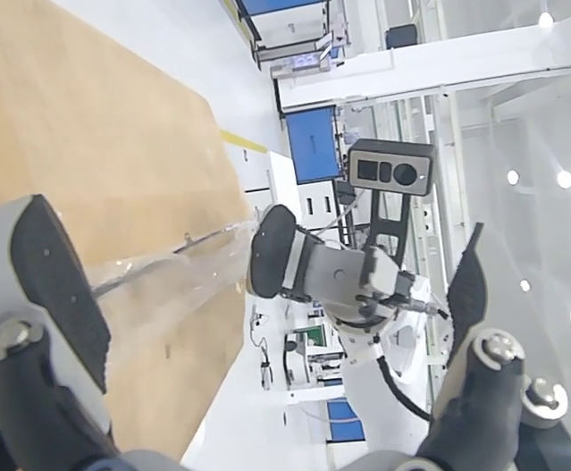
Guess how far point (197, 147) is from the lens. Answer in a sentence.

The distance between the camera and point (197, 147) comes out to 0.30 m.

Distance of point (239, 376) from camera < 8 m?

yes

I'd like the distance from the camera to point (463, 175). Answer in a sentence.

Seen from the camera, point (463, 175) lies at a depth of 6.51 m.

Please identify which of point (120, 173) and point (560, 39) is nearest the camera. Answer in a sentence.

For point (120, 173) versus point (560, 39), closer to the camera is point (120, 173).

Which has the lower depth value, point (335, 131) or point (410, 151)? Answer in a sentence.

Out of point (335, 131) and point (410, 151), closest to the camera is point (410, 151).

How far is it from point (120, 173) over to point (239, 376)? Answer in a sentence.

The real-world distance between point (120, 173) and point (239, 376) is approximately 3.29 m.

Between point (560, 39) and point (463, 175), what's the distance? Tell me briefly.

distance from point (560, 39) to point (463, 175) is roughly 2.36 m

